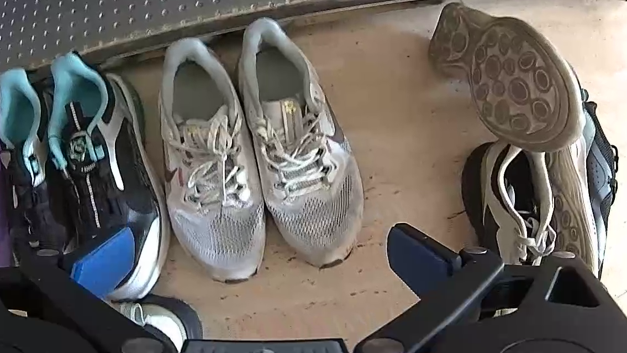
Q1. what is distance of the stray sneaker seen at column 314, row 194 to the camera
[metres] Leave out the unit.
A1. 0.381

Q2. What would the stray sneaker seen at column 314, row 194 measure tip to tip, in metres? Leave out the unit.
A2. 0.233

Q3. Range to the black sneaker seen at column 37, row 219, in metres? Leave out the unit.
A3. 0.367

